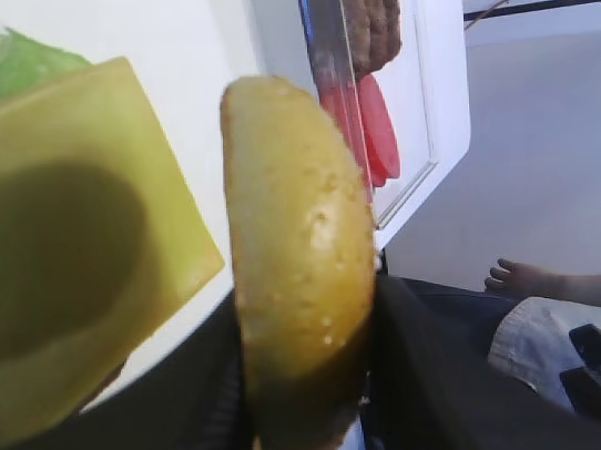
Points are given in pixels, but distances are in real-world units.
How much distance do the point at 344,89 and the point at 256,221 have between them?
21.9 centimetres

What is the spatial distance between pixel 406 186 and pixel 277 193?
0.309 meters

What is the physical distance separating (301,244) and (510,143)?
155.2 centimetres

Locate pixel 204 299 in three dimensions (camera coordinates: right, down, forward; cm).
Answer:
(-4.7, 3.7, 27.1)

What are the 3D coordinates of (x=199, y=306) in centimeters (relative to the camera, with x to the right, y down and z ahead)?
(-5.0, 4.0, 26.8)

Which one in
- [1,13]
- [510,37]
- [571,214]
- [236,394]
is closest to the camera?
[236,394]

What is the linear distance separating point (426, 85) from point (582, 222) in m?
1.339

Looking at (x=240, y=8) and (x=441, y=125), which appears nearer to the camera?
(x=240, y=8)

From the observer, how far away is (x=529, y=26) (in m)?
0.998

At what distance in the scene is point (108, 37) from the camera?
21.6cm

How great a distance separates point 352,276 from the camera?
0.315 feet

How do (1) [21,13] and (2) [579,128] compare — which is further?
(2) [579,128]

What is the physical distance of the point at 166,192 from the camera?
17.6 centimetres

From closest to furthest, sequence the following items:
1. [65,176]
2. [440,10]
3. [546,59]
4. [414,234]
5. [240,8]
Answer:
[65,176] < [240,8] < [440,10] < [546,59] < [414,234]

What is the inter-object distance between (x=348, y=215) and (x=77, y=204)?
0.284 feet

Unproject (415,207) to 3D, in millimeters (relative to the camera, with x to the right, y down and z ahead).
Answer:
(112, -17, 525)

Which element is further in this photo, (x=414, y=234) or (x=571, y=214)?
(x=414, y=234)

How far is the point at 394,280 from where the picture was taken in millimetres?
118

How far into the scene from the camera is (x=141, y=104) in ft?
0.554

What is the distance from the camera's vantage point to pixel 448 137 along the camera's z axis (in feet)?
1.960

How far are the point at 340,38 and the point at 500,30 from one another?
875 millimetres

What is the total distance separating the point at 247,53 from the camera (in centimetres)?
29.1

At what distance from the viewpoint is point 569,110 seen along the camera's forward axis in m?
1.387
